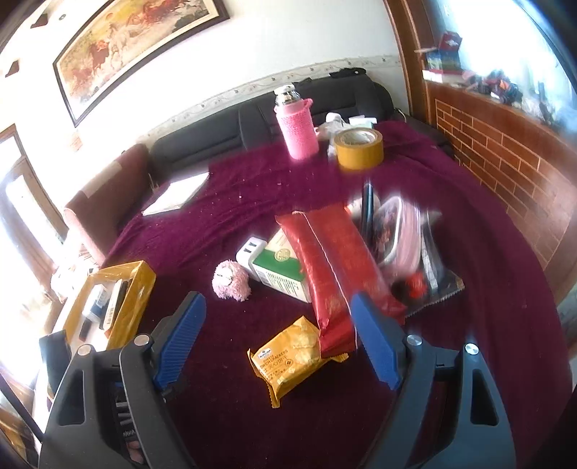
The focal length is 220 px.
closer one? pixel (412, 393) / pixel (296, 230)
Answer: pixel (412, 393)
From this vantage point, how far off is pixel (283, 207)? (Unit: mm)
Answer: 388
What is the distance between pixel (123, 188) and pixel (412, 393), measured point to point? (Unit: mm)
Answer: 1774
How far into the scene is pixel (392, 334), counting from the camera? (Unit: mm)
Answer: 73
